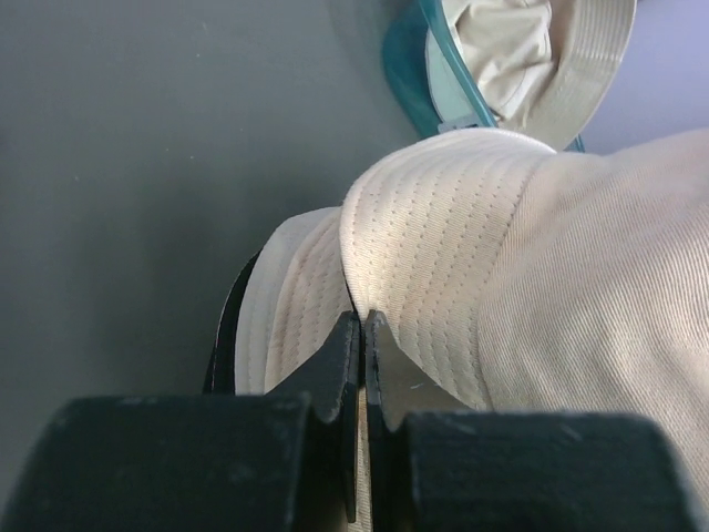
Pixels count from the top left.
Could you estimate how far the point at (x=229, y=33) is from the camera? A rough figure will do. Answer in a sentence. Seen from the camera, the point at (x=229, y=33) lies at a depth of 30 centimeters.
How far off is the point at (x=602, y=347) from whoever took this picture? A rough figure will do. Answer in a sentence. From where the picture was taken, the point at (x=602, y=347) is about 12 centimeters away.
Next, the distance between the point at (x=280, y=156) and the point at (x=602, y=347). A rough figure will do. Answer in a sentence. The distance separating the point at (x=280, y=156) and the point at (x=602, y=347) is roughly 25 centimeters.
Check: the point at (x=655, y=474) nearer than 5 centimeters to camera? True or false? true
Distance of the point at (x=280, y=156) from the lens? A rough figure will do. Answer in a sentence. The z-distance from the camera to the point at (x=280, y=156) is 31 centimeters.
What is the depth value of the point at (x=542, y=388)? A rough figure will do. Answer in a sentence. The distance from the camera to the point at (x=542, y=388) comes out to 13 centimeters.
distance camera the point at (x=26, y=333)
A rough figure will do. Answer in a sentence. The image puts the point at (x=26, y=333) at a depth of 19 centimeters.
Give me the depth of the point at (x=193, y=315). A rough figure will do. Answer in a sentence. From the lens, the point at (x=193, y=315) is about 24 centimeters away.
